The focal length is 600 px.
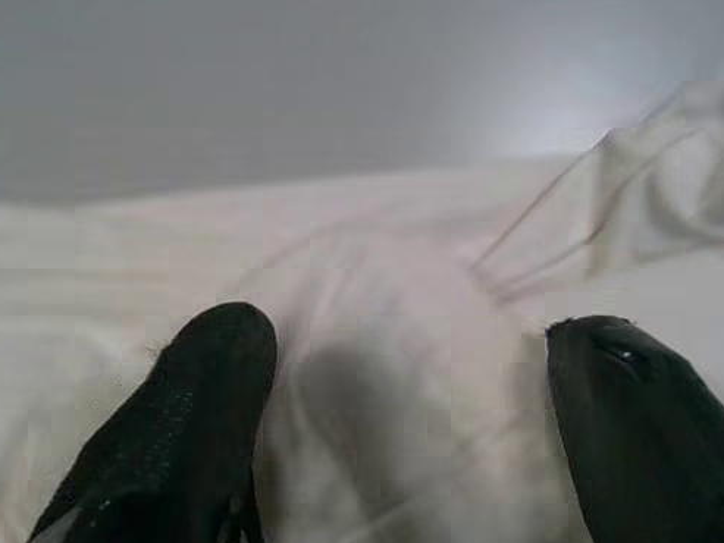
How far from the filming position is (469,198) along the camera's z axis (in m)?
0.177

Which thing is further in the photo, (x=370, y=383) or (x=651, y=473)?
(x=370, y=383)

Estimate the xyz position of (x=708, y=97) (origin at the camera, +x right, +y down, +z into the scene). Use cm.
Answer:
(10.3, -5.2, 17.8)

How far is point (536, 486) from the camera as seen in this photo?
9.7 cm

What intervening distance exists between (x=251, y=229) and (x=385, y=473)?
10.3cm

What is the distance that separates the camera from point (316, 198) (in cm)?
19.1

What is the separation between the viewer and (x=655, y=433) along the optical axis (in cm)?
6.9

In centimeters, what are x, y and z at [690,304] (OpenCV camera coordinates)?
(7.0, 0.7, 12.6)

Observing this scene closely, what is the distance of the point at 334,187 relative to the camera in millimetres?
193

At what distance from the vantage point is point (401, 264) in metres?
0.153

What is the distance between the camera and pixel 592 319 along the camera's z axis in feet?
0.301

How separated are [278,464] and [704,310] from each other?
0.093 m

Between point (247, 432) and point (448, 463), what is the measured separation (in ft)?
0.125

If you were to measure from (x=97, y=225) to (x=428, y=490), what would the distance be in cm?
16.0

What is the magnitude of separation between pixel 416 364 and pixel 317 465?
0.027 m

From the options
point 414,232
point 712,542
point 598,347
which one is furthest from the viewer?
point 414,232

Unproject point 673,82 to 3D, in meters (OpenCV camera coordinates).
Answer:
(0.096, -0.058, 0.186)

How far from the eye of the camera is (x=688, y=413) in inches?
2.69

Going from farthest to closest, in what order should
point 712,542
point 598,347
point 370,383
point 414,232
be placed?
point 414,232 > point 370,383 > point 598,347 > point 712,542

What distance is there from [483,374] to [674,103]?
12.1cm

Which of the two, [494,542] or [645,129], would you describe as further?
[645,129]

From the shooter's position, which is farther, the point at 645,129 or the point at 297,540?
the point at 645,129

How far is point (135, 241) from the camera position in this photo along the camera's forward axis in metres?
0.199
